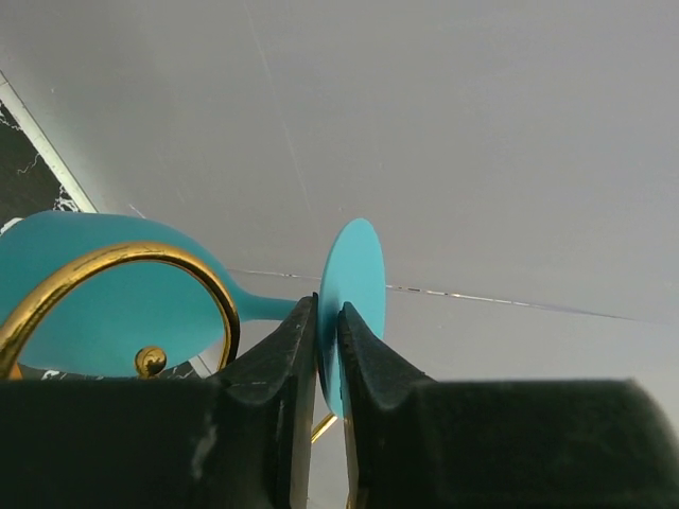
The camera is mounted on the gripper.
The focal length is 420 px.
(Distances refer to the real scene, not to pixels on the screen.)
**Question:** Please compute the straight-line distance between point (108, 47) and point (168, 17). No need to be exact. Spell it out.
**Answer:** Sixty-five millimetres.

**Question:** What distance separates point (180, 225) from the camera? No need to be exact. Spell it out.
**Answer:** Four hundred twenty-five millimetres.

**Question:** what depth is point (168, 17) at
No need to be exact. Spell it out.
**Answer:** Two hundred seventy-five millimetres.

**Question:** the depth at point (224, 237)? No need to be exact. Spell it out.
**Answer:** Four hundred sixteen millimetres.

